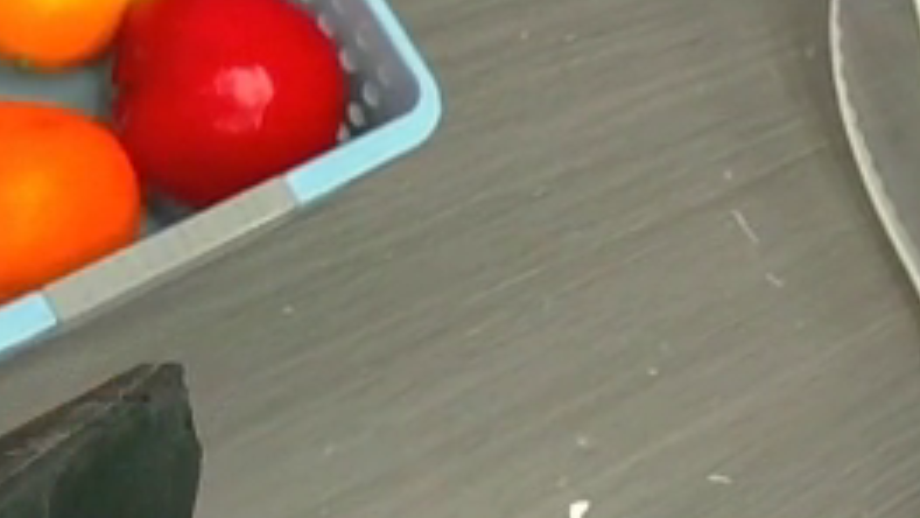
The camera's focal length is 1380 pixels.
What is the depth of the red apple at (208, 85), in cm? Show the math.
True size ≈ 7.4 cm
Edge pixels: (117, 131), (324, 28)
Size in the image = √((324 - 117)² + (131 - 28)²) = 231 px
Depth = focal length · true size / size in the image = 1380 · 7.4 / 231 = 44.2 cm
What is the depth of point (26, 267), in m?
0.40
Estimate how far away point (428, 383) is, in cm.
51.1
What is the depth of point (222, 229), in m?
0.41
